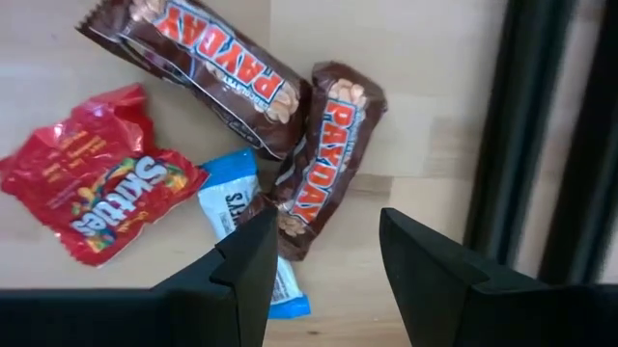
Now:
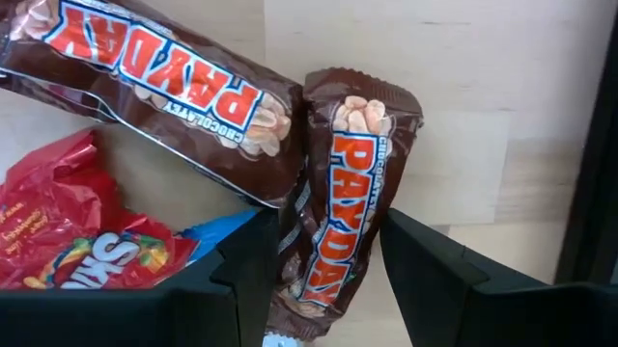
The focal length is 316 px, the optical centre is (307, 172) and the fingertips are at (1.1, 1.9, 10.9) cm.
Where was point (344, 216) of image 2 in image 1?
[328, 155]
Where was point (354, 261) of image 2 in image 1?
[332, 191]
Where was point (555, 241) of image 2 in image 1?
[467, 193]
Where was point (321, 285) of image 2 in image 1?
[305, 203]
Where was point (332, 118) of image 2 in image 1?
[328, 89]
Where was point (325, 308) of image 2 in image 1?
[306, 226]
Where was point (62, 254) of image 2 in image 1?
[112, 170]
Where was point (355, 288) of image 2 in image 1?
[330, 214]
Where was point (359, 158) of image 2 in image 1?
[342, 118]
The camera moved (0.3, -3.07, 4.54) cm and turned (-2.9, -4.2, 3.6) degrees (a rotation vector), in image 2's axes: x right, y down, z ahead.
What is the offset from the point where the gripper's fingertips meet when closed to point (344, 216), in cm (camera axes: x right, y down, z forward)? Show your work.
In image 1: (328, 155)
Lens distortion: small
Corrected for the turn = (328, 155) rotated by (2.9, 4.2, -3.6) degrees = (350, 137)
Shift in y = 137 - 216 = -79 px
Pixels from centre = 137 - 172 = -35 px
Depth = (focal length * move down - pixels from centre * move ahead) / shift = (316 * (-3.07) - (-35) * 4.54) / (-79) = (-970.12 - (-158.9)) / (-79) = -811.22 / (-79) = 10.3 cm
Right of the camera = (x - centre x) * depth / focal length = (344 - 307) * 10.3 / 316 = 1.2 cm
Down from the camera = (y - centre y) * depth / focal length = (216 - 172) * 10.3 / 316 = 1.4 cm
Offset = (right, down, depth) - fingertips = (1.2, 1.4, 10.3) - (1.1, 1.9, 10.9) = (0.1, -0.5, -0.6) cm
If I closed now, would that point be between the fingertips? yes
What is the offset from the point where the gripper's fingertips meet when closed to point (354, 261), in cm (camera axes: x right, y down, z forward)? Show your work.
In image 1: (332, 191)
Lens distortion: small
Corrected for the turn = (332, 191) rotated by (2.9, 4.2, -3.6) degrees = (356, 173)
Shift in y = 173 - 261 = -88 px
Pixels from centre = 173 - 172 = 1 px
Depth = (focal length * move down - pixels from centre * move ahead) / shift = (316 * (-3.07) - 1 * 4.54) / (-88) = (-970.12 - 4.54) / (-88) = -974.66 / (-88) = 11.1 cm
Right of the camera = (x - centre x) * depth / focal length = (354 - 307) * 11.1 / 316 = 1.7 cm
Down from the camera = (y - centre y) * depth / focal length = (261 - 172) * 11.1 / 316 = 3.1 cm
Offset = (right, down, depth) - fingertips = (1.7, 3.1, 11.1) - (1.1, 1.9, 10.9) = (0.6, 1.2, 0.2) cm
If I closed now, would that point be between the fingertips? maybe
